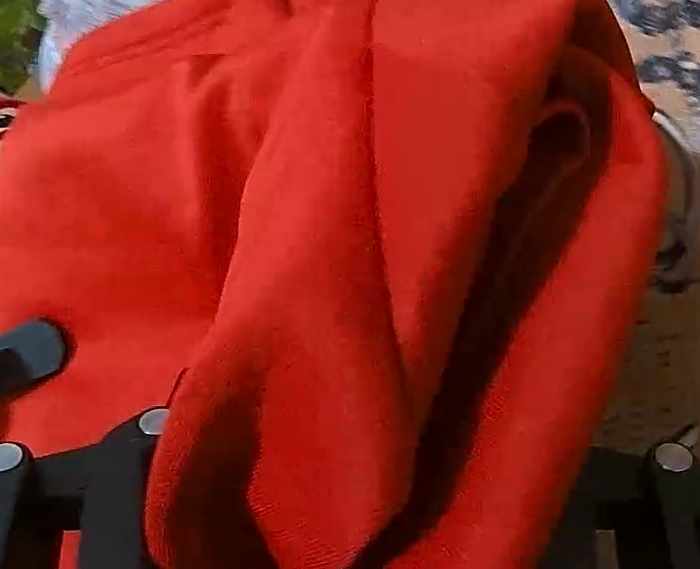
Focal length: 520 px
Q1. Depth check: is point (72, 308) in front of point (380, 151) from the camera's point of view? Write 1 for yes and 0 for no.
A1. 0

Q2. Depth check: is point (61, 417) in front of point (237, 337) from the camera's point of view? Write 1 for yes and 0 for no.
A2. 0

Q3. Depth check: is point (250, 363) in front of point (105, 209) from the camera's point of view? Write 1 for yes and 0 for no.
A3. 1

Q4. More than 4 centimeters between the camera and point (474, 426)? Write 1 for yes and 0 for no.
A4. 1

